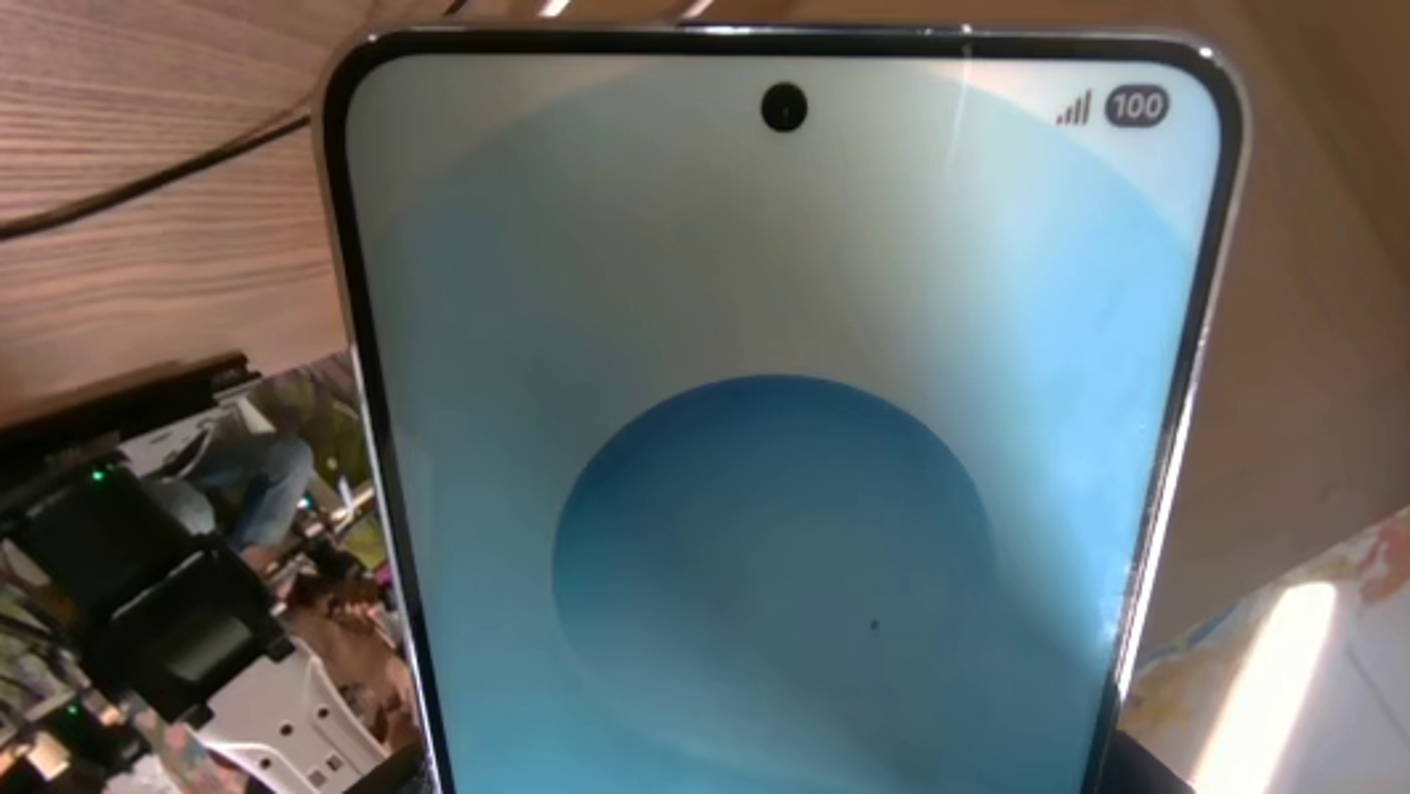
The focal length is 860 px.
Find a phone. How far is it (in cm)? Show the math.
Location: (776, 274)
Opposite edges: (381, 491), (1169, 491)
Size in the image = 1169 − 381 = 788 px
Real size ≈ 7.0 cm
Distance = focal length × real size / size in the image = 860 × 7.0 / 788 = 7.6 cm
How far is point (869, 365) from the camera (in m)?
0.073
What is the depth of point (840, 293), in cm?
7.1
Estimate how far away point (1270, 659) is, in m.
1.946
